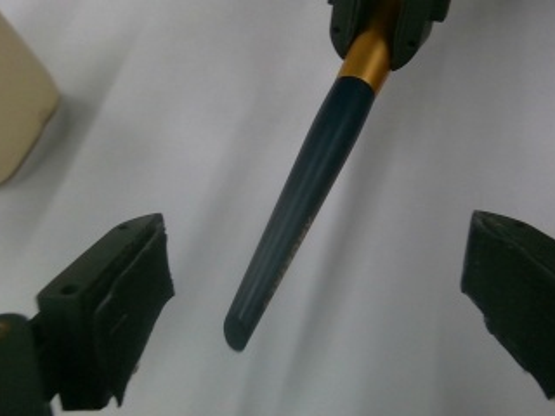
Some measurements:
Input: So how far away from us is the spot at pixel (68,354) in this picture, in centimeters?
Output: 6.3 centimeters
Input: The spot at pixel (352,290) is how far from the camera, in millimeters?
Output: 187 millimeters
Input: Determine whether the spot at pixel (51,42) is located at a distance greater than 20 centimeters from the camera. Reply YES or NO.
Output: YES
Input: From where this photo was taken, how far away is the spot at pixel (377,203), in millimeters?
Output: 204 millimeters
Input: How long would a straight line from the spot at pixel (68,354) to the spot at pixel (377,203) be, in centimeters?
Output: 16.9 centimeters
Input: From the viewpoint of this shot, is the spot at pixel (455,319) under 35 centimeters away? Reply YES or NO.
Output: YES
